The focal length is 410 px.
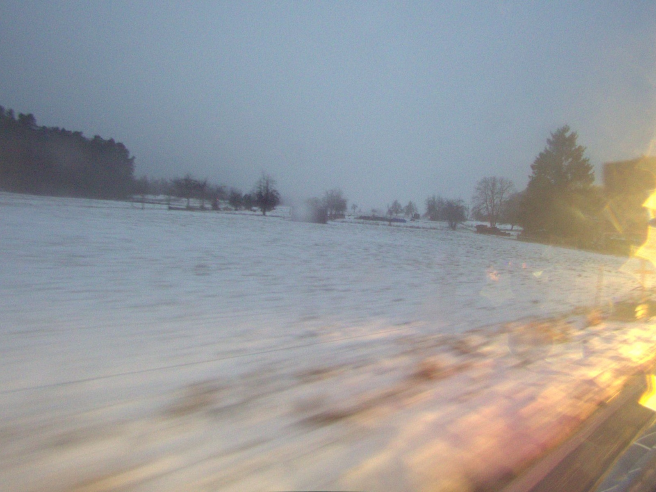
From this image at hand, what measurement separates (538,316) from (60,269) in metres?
10.8

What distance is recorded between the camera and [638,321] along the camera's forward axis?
8154mm

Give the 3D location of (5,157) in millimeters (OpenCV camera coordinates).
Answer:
(-32890, -8688, 40683)

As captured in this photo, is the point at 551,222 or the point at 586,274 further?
the point at 551,222

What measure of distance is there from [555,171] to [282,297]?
67248 millimetres

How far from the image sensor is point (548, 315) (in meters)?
8.97

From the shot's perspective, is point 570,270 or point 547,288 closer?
point 547,288

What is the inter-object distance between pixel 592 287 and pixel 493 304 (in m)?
7.82

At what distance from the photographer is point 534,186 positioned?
66376mm

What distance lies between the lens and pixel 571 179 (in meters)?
62.7

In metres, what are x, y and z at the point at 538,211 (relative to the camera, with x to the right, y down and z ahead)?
(33.08, -5.17, 64.69)

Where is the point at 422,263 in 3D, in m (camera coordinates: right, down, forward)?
(4.31, 0.76, 18.78)

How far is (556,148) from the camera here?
218 ft

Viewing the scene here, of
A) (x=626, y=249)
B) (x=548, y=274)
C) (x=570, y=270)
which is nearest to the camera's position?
(x=548, y=274)

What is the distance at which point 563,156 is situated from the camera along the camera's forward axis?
64.4 m

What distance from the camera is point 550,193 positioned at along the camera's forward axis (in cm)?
6299

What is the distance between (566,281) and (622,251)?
104ft

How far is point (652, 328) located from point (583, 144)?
67.9m

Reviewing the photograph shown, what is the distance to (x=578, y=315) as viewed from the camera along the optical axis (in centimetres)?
914

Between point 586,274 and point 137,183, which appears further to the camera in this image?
point 137,183

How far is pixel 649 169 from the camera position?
911 centimetres

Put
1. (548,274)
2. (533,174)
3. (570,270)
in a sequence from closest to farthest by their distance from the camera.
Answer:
1. (548,274)
2. (570,270)
3. (533,174)

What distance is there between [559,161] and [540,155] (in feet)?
10.0
